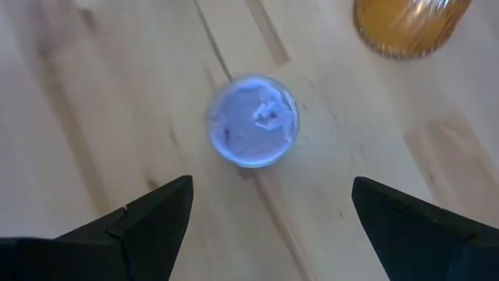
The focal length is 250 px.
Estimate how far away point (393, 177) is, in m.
0.172
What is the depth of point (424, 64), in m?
0.178
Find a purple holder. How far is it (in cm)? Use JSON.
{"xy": [253, 121], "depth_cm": 15.0}
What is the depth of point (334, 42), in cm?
18.6
